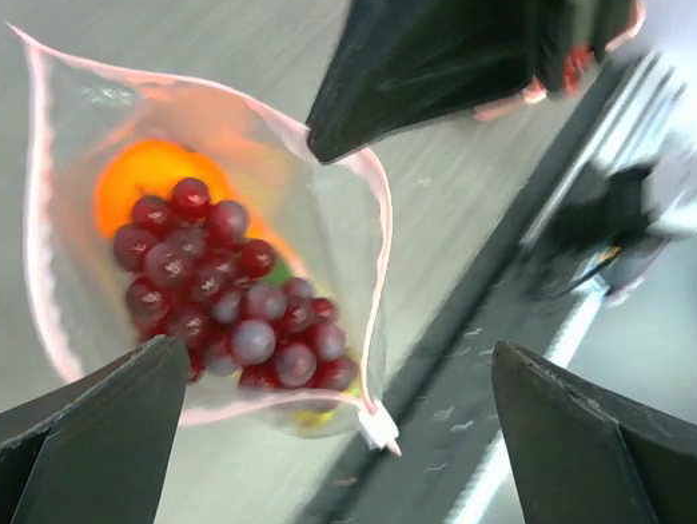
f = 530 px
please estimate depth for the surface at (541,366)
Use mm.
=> The depth is 116 millimetres.
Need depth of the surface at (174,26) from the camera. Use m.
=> 0.495 metres.
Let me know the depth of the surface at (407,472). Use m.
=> It's roughly 0.515 metres from the lens.
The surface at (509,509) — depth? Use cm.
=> The camera is 55.2 centimetres from the surface at (509,509).
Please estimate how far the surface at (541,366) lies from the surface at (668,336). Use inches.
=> roughly 26.7 inches
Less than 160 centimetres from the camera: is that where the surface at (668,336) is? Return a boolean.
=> True
